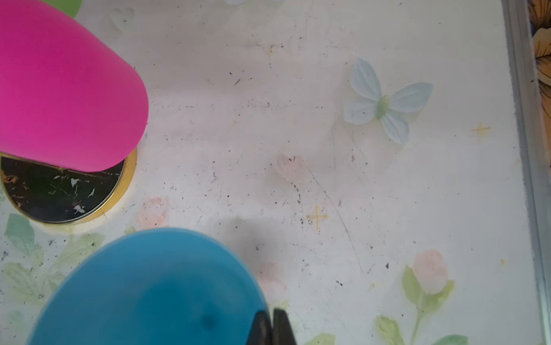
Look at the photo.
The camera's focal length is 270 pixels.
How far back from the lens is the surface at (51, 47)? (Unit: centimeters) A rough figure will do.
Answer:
12 centimeters, roughly.
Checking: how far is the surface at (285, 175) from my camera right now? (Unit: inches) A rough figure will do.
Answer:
13 inches from the camera.
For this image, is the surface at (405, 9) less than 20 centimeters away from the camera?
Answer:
no
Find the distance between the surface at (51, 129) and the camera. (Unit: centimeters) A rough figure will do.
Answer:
About 13 centimeters from the camera.
